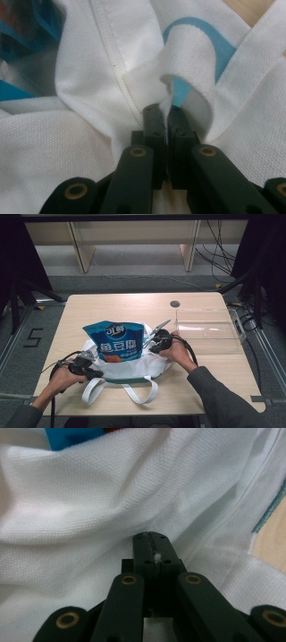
nearer item, the surface at (27,605) vs the surface at (261,533): The surface at (27,605)
measured depth of the surface at (13,631): 3.9 inches
the surface at (12,632) depth: 3.9 inches
line length the surface at (195,540) to the surface at (12,632): 4.4 inches
the surface at (199,529) depth (from camera): 4.3 inches
sensor-to-surface at (102,568) distance: 4.0 inches
the surface at (195,540) depth from viewpoint: 4.3 inches
